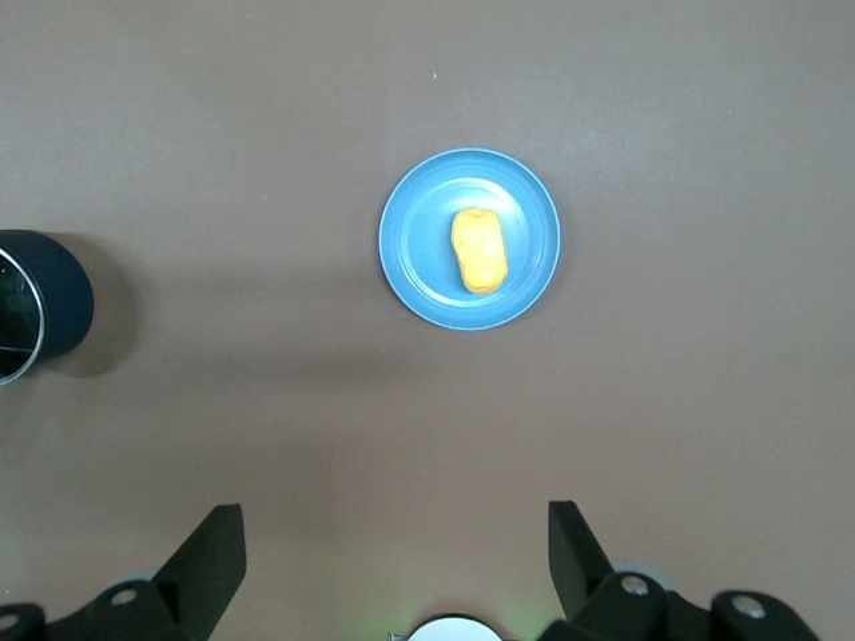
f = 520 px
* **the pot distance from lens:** 540mm
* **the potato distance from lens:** 538mm
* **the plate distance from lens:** 583mm
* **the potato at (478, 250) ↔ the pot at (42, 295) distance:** 462mm
